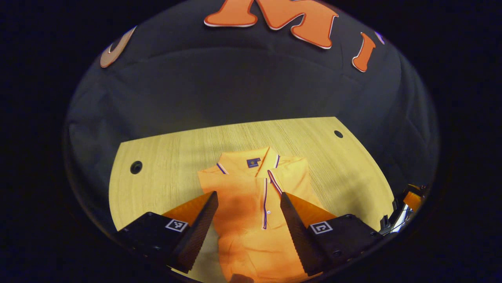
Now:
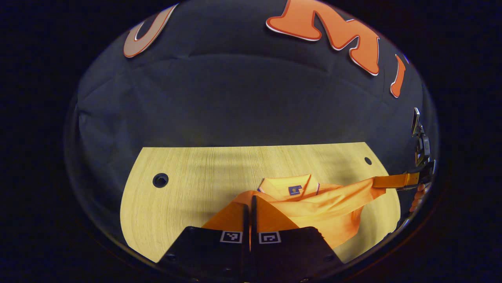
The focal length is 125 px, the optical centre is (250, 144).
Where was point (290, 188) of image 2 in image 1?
[248, 161]
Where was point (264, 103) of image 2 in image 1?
[210, 84]
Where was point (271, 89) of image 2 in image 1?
[214, 72]
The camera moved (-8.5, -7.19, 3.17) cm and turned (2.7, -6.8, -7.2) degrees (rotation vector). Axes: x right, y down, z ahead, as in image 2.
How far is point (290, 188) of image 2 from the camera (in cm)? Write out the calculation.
In image 1: (248, 161)
Lens distortion: too large to triangulate
Depth: about 32.5 cm
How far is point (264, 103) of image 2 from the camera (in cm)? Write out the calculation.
In image 1: (210, 84)
Lens distortion: too large to triangulate
Depth: about 28.9 cm
